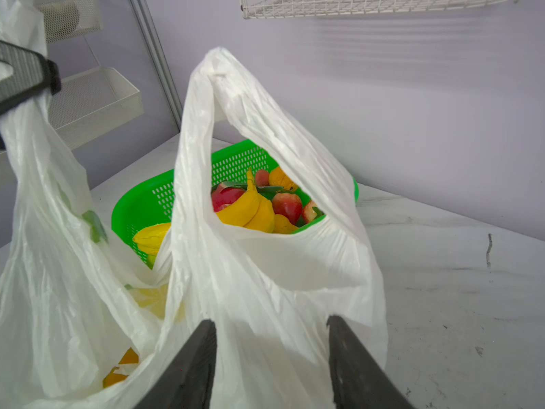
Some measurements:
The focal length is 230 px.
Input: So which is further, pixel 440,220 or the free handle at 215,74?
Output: pixel 440,220
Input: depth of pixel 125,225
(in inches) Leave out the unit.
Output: 14.9
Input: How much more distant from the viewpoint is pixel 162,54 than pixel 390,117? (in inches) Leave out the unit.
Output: 9.3
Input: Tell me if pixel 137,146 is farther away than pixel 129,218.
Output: yes
